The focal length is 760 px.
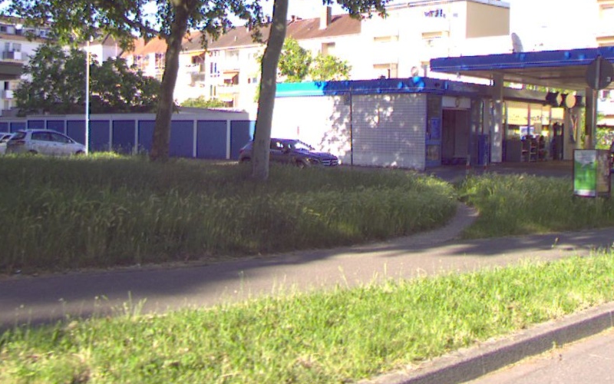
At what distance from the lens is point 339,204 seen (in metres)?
11.4

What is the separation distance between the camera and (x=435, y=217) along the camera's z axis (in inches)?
494

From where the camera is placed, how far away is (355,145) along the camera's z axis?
3823 centimetres

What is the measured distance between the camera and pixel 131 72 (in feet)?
203

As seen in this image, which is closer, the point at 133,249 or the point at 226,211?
the point at 133,249

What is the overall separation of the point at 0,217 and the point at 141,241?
1.58 m

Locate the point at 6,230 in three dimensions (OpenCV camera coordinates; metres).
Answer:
(-3.14, 0.40, 7.72)

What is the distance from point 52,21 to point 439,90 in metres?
18.3

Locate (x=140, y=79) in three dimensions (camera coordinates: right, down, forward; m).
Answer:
(-13.81, -8.94, 61.78)

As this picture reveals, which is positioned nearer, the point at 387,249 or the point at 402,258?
the point at 402,258

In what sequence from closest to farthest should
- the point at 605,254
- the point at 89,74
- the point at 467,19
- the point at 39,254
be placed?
the point at 39,254 < the point at 605,254 < the point at 89,74 < the point at 467,19

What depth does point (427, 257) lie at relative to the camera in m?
8.79

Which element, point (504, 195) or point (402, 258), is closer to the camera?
point (402, 258)

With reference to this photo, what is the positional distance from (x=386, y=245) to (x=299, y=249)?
1.09 m

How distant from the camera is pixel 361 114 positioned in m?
37.9

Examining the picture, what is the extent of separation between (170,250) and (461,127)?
33.9 m

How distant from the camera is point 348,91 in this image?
1387 inches

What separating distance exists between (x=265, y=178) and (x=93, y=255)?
6.84 meters

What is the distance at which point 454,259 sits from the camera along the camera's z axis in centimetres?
880

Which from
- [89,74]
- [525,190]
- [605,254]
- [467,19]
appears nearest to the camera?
[605,254]

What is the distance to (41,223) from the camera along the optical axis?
26.6 ft

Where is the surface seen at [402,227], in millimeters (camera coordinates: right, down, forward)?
(1369, 494, 11436)

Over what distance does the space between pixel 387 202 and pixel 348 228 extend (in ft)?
4.33
